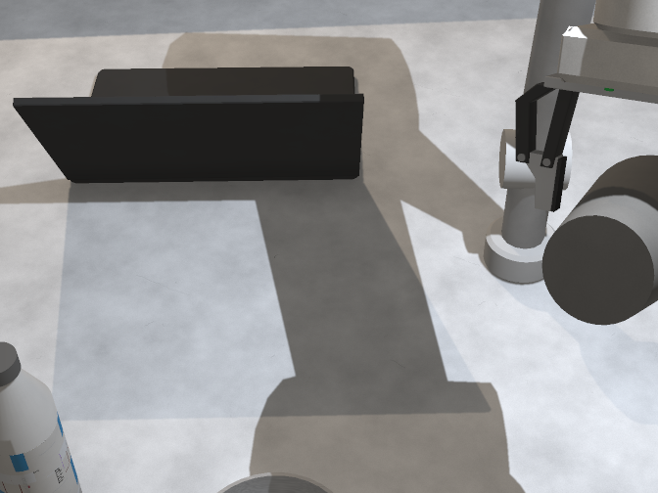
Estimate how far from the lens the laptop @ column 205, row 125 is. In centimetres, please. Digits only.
95
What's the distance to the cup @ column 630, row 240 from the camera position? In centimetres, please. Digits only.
49
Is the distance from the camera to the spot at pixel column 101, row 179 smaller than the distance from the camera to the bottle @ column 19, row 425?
No.
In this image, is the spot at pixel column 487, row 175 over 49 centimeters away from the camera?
Yes.
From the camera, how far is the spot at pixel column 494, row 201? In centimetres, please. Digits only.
107
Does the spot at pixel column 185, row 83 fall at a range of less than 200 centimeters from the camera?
Yes.
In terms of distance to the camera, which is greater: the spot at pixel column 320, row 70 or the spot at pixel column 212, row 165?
spot at pixel column 320, row 70
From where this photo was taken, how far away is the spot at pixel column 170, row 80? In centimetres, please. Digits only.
123
